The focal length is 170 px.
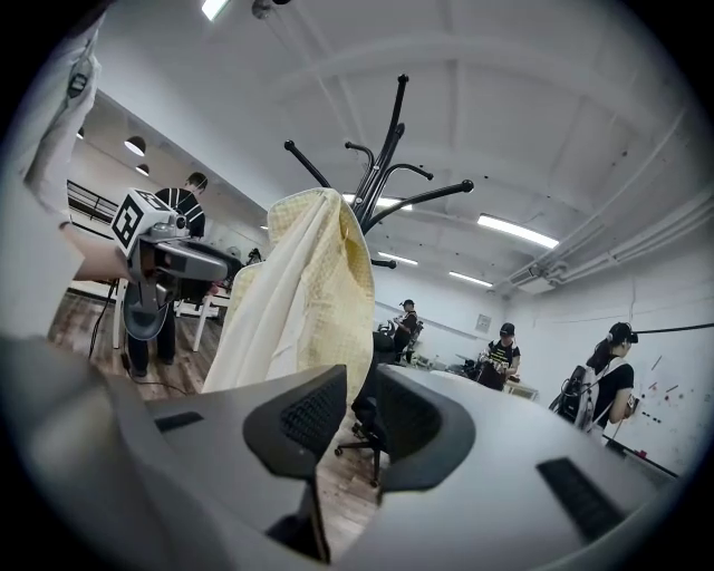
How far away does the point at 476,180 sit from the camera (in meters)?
2.074

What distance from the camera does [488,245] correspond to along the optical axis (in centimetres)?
327.6

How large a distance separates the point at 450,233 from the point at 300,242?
13.716 feet

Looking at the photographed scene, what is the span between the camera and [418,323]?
10.034ft

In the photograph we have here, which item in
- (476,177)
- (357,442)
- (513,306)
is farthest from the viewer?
(513,306)

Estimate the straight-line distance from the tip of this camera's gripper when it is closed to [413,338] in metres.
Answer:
3.233

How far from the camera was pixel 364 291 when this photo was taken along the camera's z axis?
24.3cm

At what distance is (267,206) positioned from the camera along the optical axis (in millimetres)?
2726

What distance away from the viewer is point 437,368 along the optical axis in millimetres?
4832

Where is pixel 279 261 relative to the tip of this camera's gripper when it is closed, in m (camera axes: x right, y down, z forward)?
(-0.076, -0.077, 0.051)

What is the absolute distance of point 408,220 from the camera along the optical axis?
12.492 ft

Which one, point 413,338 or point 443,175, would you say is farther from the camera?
point 413,338

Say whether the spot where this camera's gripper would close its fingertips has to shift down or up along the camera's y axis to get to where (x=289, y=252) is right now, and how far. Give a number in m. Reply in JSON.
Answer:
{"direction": "up", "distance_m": 0.087}

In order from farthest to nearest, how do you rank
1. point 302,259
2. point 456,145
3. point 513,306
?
point 513,306 → point 456,145 → point 302,259

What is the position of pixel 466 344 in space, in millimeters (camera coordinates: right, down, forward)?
(3366, 1874, 4743)

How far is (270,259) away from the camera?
0.160 m

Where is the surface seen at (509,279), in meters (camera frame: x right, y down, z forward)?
(3.441, -0.152, 3.195)

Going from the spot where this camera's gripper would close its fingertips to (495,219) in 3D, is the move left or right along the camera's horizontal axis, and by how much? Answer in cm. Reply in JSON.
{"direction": "right", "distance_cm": 173.2}

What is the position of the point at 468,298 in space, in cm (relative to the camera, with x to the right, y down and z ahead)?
(345.6, 40.8, 495.9)

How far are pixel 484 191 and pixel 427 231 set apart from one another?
1.792m

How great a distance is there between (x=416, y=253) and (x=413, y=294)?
1411 mm

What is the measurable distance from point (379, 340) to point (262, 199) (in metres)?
3.068

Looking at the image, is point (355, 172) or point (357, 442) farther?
point (355, 172)

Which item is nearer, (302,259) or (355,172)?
(302,259)

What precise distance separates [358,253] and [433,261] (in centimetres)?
545.2

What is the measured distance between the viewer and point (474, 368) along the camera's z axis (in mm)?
3316

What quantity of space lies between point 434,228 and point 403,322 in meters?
2.339
